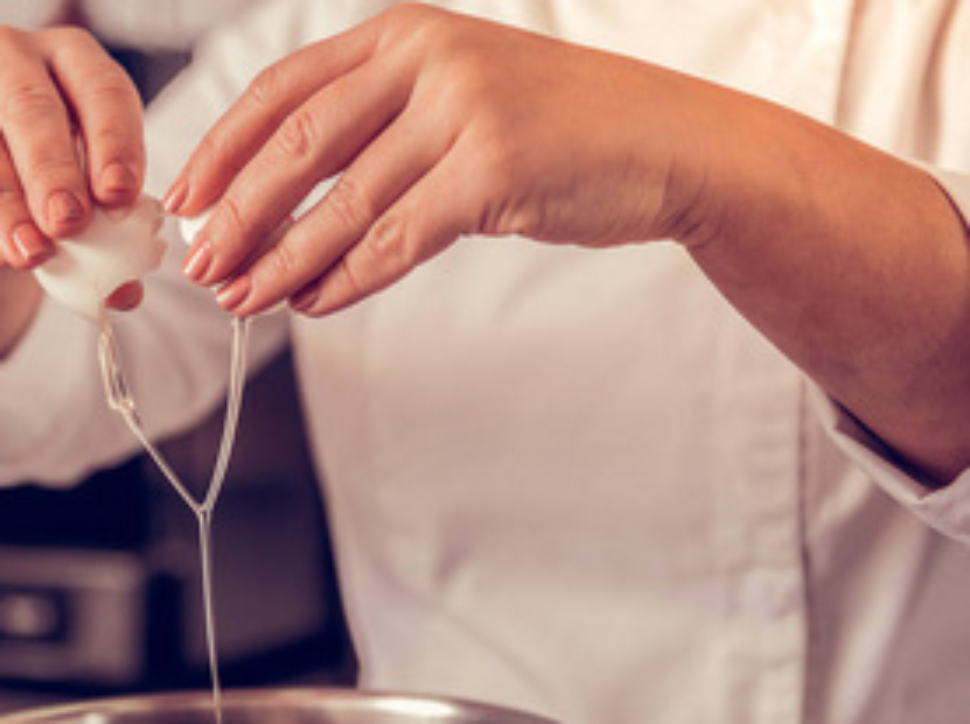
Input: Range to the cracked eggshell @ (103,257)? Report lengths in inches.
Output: 32.4
